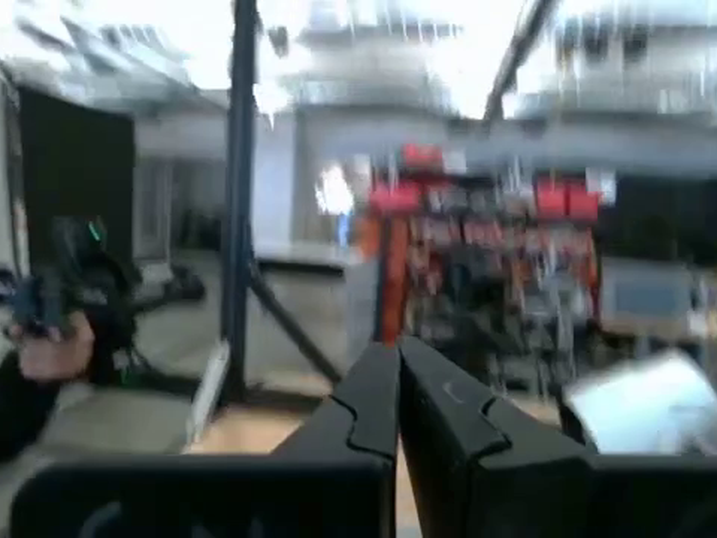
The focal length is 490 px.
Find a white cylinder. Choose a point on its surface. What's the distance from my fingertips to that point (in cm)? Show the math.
Where the fingertips would meet: pixel (396, 353), depth ≈ 10.9 cm
White cylinder: pixel (647, 405), depth ≈ 55.1 cm
Forward = object depth - fingertip depth = 55.1 - 10.9 = 44.2 cm
Right of the fingertips ≈ 33.2 cm
Down from the fingertips ≈ 13.6 cm
Total distance = sqrt(forward^2 + right^2 + down^2) = sqrt(44.2^2 + 33.2^2 + 13.6^2) = 56.9 cm
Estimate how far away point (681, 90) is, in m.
3.39
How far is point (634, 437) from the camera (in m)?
0.55
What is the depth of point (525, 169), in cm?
366.9
